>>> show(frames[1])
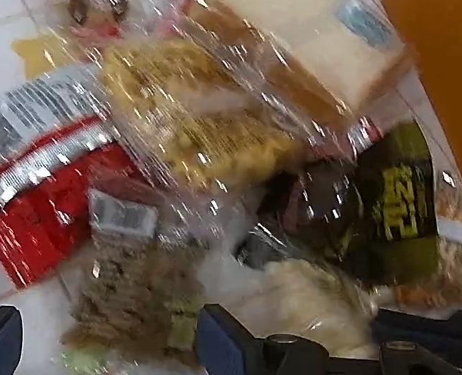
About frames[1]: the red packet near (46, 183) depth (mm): 210
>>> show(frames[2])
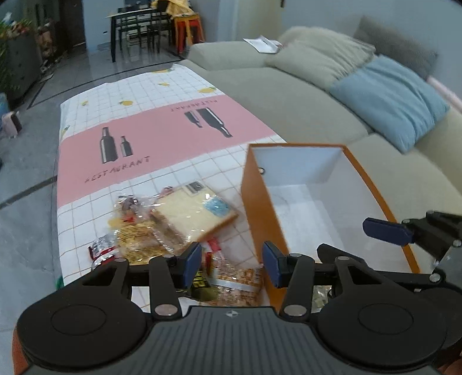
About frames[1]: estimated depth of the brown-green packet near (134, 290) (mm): 202
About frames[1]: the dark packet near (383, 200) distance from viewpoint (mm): 230
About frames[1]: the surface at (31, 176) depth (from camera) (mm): 209
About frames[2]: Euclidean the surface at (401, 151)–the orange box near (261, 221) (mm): 643
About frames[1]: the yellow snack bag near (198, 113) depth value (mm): 220
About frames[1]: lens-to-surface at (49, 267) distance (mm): 207
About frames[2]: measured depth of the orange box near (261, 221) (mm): 318
